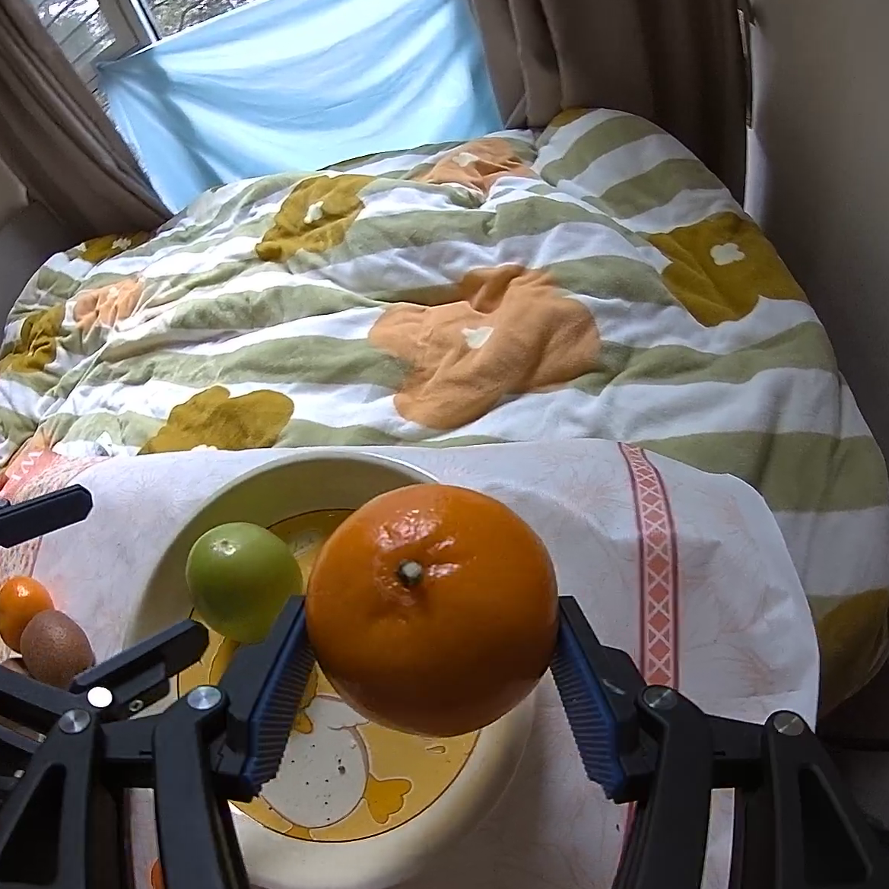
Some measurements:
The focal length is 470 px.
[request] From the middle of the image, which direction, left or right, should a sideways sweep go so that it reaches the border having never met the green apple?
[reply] Right.
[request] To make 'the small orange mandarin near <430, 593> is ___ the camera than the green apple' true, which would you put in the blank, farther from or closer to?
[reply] Closer to.
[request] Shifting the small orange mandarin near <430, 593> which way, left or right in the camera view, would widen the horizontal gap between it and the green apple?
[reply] Right.
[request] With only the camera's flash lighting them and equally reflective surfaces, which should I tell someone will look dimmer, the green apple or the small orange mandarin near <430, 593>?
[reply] The green apple.
